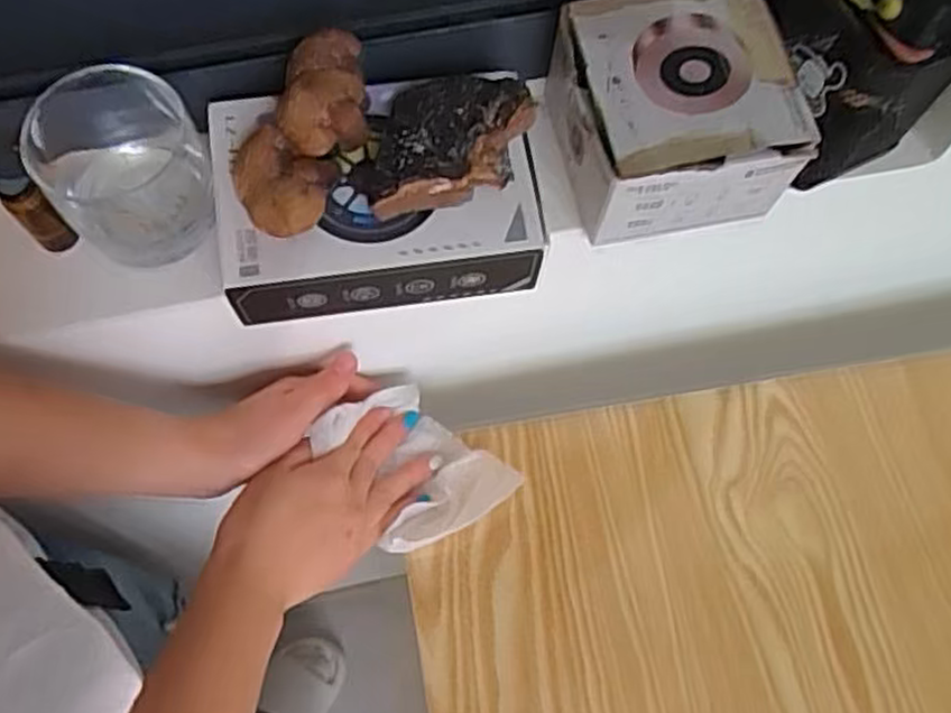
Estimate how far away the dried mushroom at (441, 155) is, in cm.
38.0
